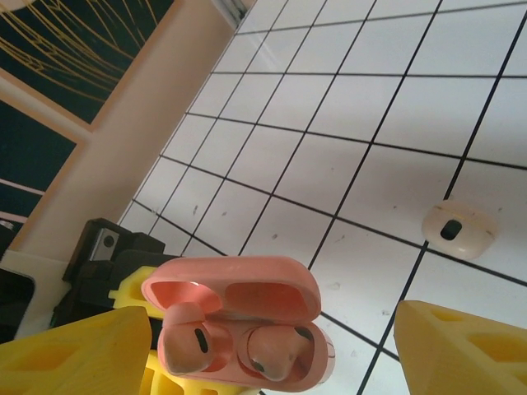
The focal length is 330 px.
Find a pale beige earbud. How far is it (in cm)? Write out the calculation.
Location: (457, 231)
Opposite edges: (447, 253), (471, 206)
Size in pixels = √((471 − 447)² + (253 − 206)²) = 53 px
Actual size ≈ 4.5 cm
Depth = focal length × actual size / size in pixels = 330 × 4.5 / 53 = 28.0 cm
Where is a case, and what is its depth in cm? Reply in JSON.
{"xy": [240, 330], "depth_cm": 10.3}
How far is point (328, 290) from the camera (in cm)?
33.8
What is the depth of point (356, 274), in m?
0.33
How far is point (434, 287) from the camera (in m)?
0.29
